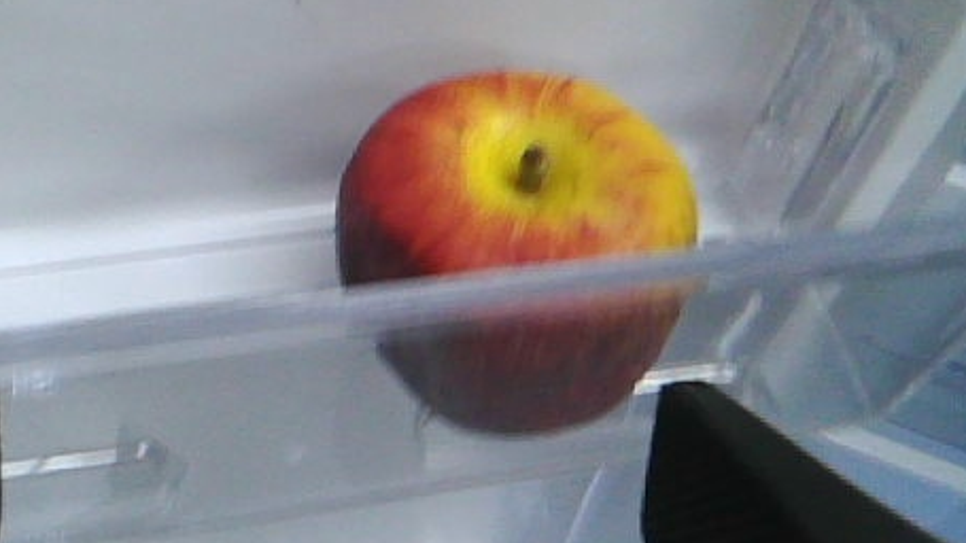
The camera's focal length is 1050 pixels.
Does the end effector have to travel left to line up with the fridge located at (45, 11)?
yes
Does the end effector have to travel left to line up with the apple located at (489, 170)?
no
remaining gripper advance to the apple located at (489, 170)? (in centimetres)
about 8.5 cm
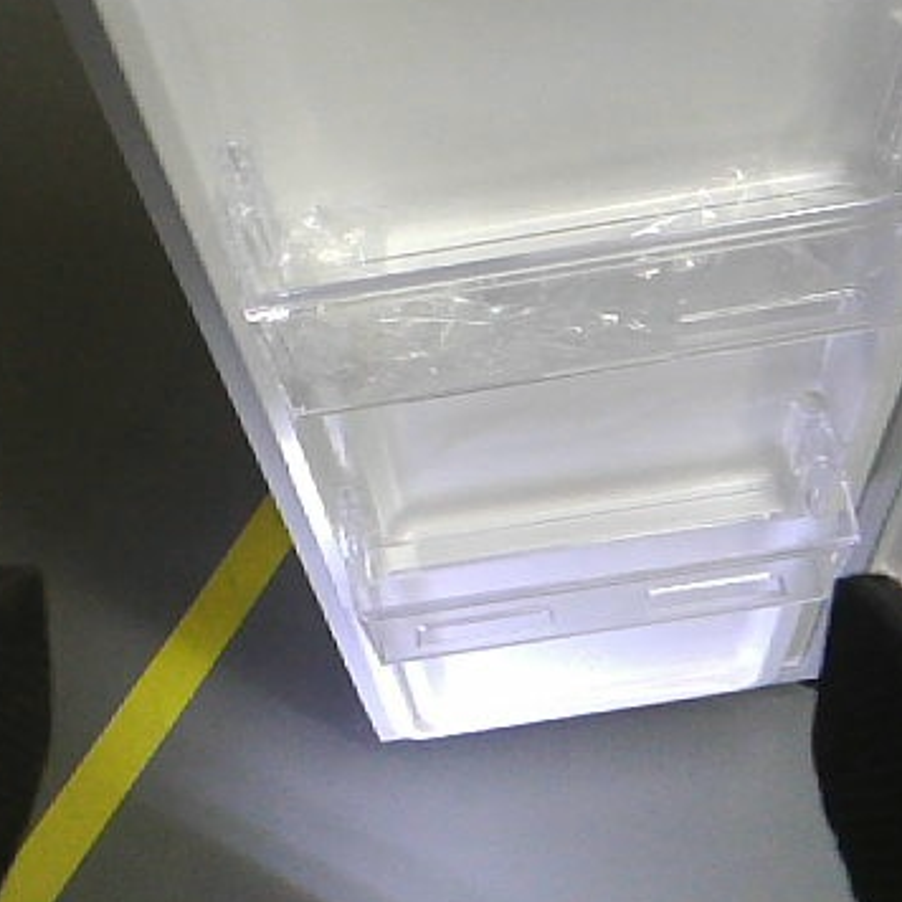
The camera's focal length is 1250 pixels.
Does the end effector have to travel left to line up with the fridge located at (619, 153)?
no
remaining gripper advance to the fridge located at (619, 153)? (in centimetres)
about 41.3 cm
